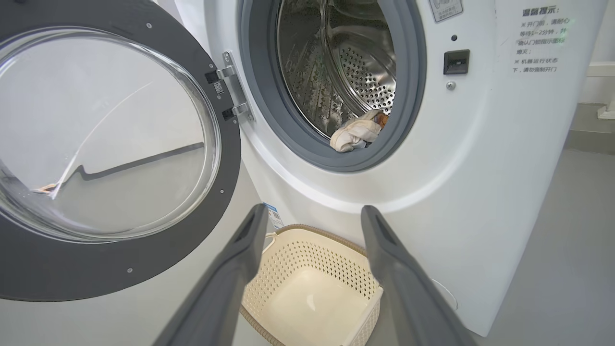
spatial distance the surface at (319, 85) to the hinge at (230, 91): 21.6 centimetres
farther target (the hinge at (230, 91), the surface at (547, 86)): the hinge at (230, 91)
measured distance the surface at (315, 302) to the surface at (212, 114): 46.9 centimetres
